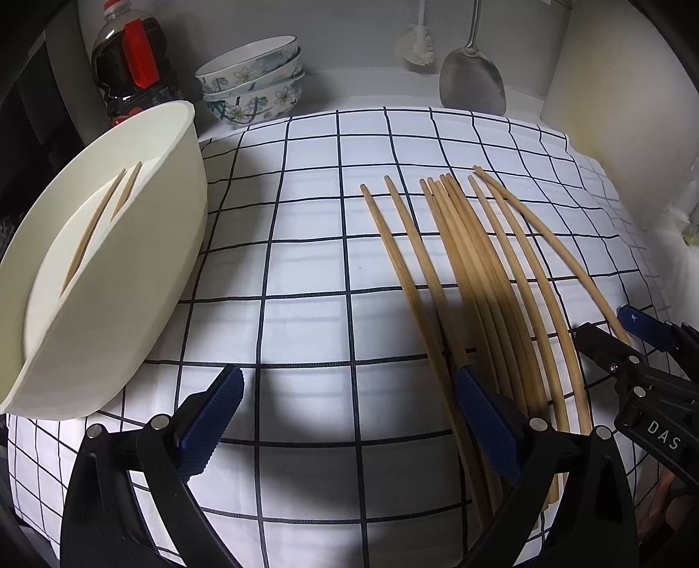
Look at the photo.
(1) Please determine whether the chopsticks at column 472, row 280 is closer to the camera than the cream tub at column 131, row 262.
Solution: no
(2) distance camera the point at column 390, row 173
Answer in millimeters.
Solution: 197 mm
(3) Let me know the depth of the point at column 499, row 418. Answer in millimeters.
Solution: 70 mm
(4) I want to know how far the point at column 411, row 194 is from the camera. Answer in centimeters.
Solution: 18 cm
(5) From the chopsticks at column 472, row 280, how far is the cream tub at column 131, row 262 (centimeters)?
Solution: 17 cm
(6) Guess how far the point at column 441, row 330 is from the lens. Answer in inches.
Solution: 5 in
